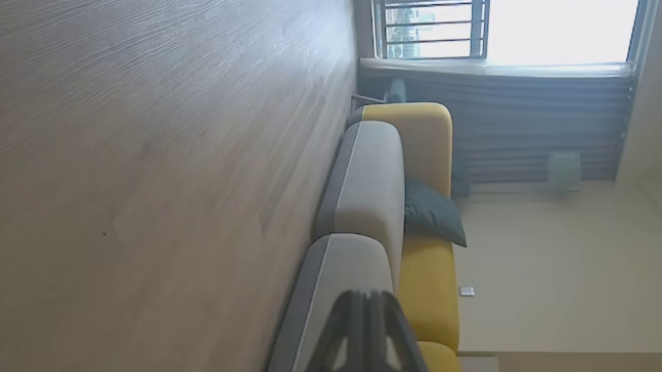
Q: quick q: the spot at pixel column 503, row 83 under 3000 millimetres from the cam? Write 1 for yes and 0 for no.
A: 0
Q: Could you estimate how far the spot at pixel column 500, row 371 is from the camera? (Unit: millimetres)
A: I'd estimate 2415 millimetres.
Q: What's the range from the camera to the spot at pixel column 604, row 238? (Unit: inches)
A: The camera is 122.6 inches from the spot at pixel column 604, row 238.
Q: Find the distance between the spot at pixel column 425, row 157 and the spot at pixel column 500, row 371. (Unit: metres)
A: It's about 1.329 metres.
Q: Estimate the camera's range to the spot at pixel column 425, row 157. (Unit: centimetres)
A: Roughly 306.2 centimetres.
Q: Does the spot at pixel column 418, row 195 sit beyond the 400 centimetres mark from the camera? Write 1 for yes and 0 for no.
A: 0
